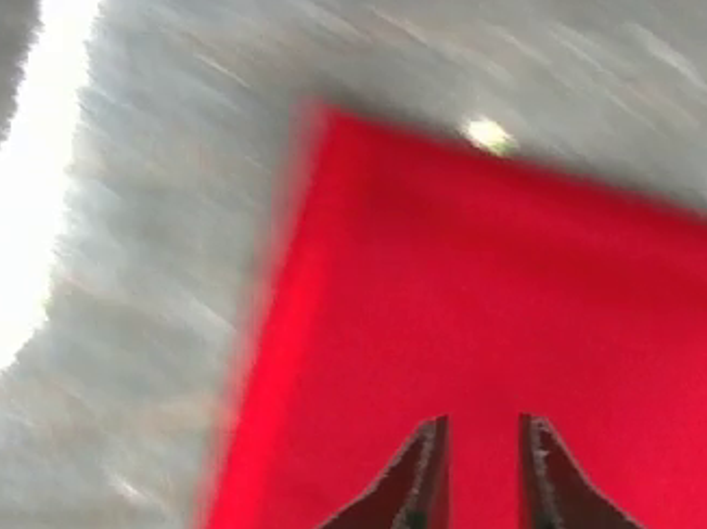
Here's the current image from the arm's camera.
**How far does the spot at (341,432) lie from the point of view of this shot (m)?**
That's 0.205 meters.

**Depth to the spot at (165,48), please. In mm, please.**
Depth: 168 millimeters.

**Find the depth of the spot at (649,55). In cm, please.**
Roughly 17.5 centimeters.

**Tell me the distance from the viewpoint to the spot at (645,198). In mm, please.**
I'd estimate 187 millimeters.

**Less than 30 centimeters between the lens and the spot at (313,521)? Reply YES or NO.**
YES

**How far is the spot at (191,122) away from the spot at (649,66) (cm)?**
approx 9.4 centimeters

